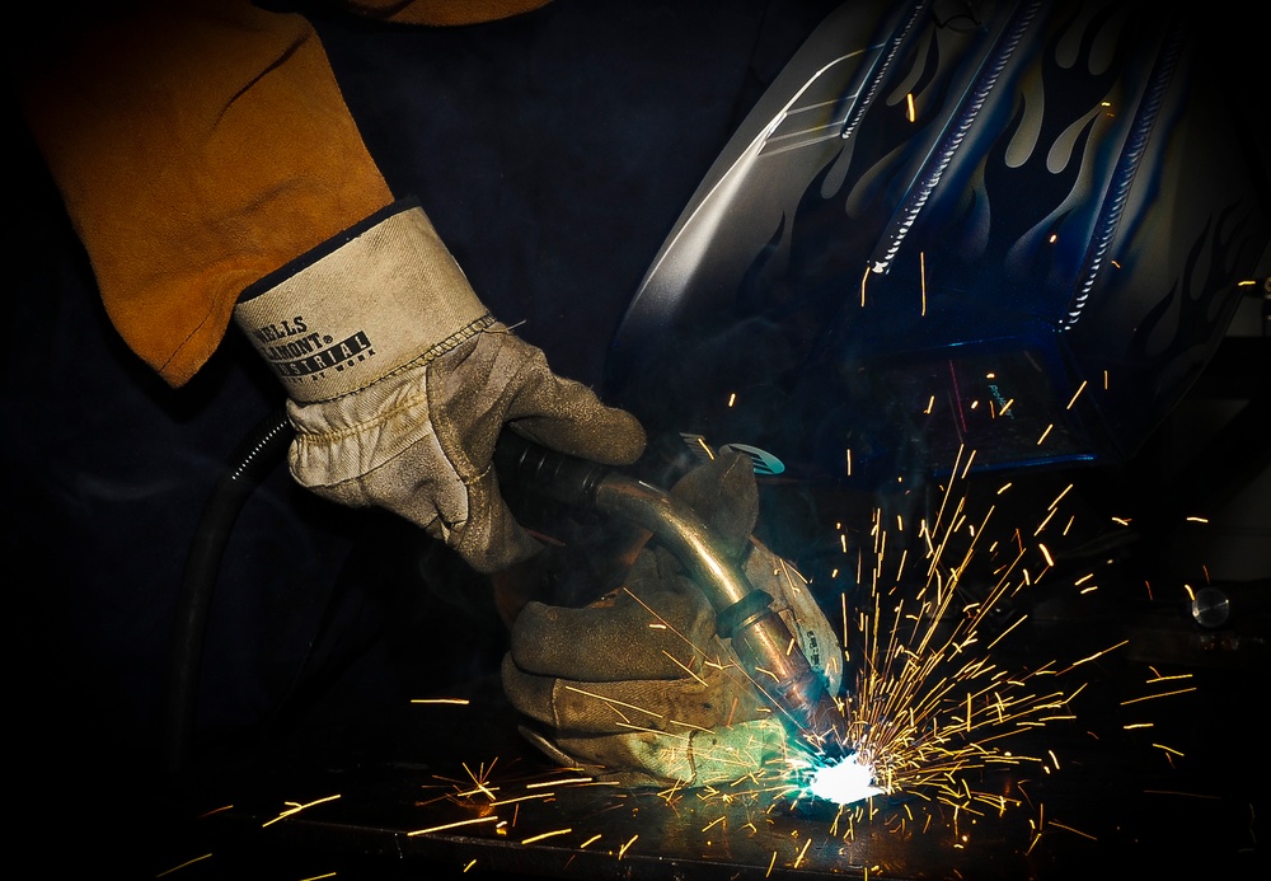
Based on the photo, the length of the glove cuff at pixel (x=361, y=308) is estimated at five inches.
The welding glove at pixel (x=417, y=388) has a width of five inches.
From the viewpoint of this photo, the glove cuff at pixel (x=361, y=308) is twenty-three inches away.
